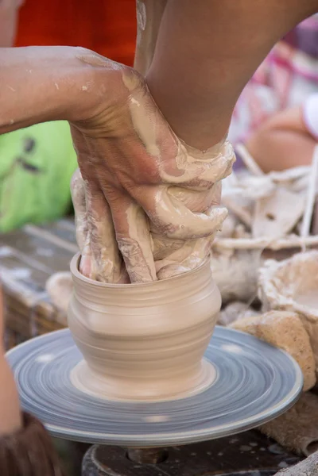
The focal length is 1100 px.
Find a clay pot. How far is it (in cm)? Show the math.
Pixel: (143, 335)
Opposite edges: (76, 344), (215, 324)
Size in pixels = √((215 − 76)² + (344 − 324)²) = 140 px
Physical size ≈ 14.3 cm
Distance = focal length × physical size / size in pixels = 1100 × 14.3 / 140 = 112.4 cm
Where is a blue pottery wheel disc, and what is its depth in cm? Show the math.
Pixel: (162, 422)
Opposite edges: (21, 396), (300, 391)
Size in pixels = √((300 − 21)² + (396 − 391)²) = 279 px
Physical size ≈ 28.5 cm
Distance = focal length × physical size / size in pixels = 1100 × 28.5 / 279 = 112.4 cm
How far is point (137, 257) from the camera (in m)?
1.13
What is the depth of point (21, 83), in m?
0.91
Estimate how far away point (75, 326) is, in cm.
115.4
